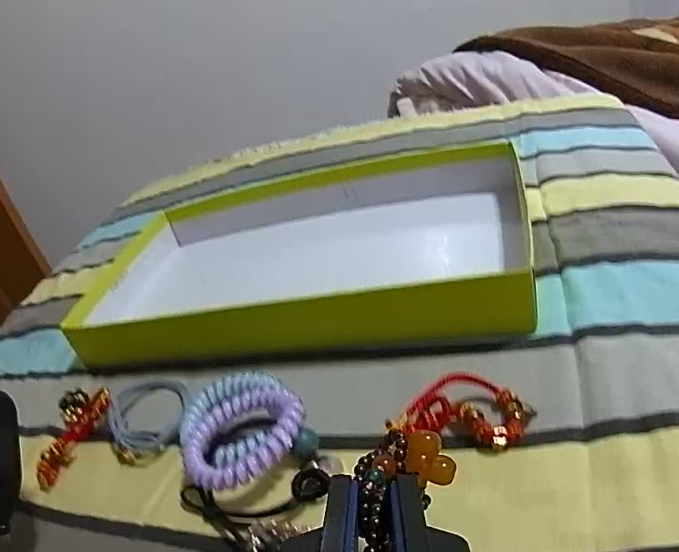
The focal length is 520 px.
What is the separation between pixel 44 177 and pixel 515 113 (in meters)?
1.322

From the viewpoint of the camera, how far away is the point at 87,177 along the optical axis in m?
1.340

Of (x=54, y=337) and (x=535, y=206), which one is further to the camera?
(x=54, y=337)

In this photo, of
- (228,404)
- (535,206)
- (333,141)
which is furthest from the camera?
(333,141)

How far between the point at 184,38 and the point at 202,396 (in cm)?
128.2

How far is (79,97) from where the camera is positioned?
4.051 ft

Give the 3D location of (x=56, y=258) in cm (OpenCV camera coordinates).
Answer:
(-86.5, -8.4, 141.6)

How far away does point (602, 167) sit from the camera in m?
0.321

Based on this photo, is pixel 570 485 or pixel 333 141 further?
pixel 333 141

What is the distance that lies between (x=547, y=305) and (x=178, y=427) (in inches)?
7.29

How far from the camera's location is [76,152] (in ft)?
4.265

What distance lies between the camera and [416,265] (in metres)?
0.287

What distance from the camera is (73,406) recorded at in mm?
270

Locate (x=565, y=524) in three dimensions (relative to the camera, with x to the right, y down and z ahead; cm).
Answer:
(7.2, 7.7, 13.9)

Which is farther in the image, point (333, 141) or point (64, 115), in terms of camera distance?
point (64, 115)

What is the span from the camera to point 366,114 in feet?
4.832

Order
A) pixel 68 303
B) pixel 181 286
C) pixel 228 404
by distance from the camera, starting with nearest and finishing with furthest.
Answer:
pixel 228 404 → pixel 181 286 → pixel 68 303

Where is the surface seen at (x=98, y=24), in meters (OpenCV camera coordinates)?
(-0.641, -0.697, 1.160)

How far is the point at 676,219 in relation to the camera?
0.250 meters

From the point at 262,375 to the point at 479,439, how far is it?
11.0cm

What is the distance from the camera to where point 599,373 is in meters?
0.184

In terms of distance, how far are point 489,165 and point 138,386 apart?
0.846ft

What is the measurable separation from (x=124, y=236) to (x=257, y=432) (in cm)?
37.4
